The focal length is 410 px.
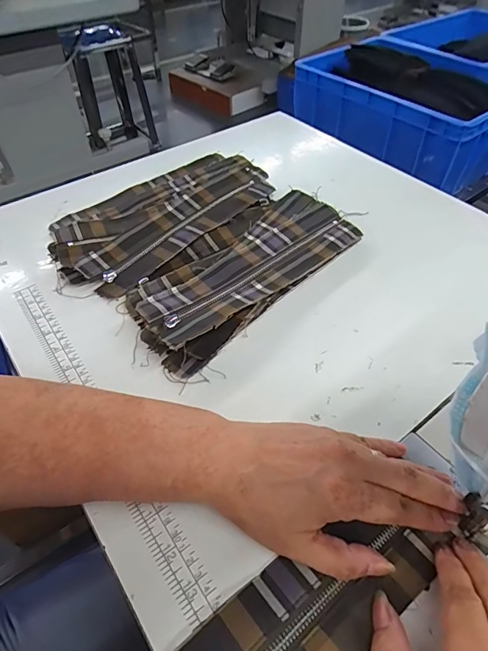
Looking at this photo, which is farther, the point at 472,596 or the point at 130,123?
the point at 130,123

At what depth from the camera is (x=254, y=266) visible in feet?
1.368

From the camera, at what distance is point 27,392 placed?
0.262 m

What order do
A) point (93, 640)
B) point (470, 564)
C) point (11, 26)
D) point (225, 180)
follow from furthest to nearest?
point (11, 26), point (225, 180), point (93, 640), point (470, 564)

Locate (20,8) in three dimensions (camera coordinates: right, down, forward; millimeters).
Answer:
(-647, -917, 1194)

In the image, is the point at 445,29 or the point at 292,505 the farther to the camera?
the point at 445,29

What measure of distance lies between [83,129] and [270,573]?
89.27 inches

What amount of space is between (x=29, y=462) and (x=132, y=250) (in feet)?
0.853

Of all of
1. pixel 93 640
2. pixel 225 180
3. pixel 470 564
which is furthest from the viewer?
pixel 225 180

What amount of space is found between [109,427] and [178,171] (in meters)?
0.419

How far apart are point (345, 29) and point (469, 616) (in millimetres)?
2848

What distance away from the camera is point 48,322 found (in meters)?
0.396

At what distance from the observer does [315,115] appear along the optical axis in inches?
42.46

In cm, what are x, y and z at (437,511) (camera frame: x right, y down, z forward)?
(12.5, 12.0, 26.5)

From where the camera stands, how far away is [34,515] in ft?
2.776

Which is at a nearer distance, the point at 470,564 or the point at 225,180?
the point at 470,564

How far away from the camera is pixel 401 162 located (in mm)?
965

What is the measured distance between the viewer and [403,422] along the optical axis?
322 millimetres

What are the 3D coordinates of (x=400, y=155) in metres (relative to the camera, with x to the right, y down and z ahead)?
(0.364, -0.395, 0.958)

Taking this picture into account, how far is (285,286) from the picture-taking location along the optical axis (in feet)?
1.310

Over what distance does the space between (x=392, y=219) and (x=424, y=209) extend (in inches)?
1.77

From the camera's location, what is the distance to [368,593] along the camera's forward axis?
246 millimetres

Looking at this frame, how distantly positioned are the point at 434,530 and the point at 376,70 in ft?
3.979
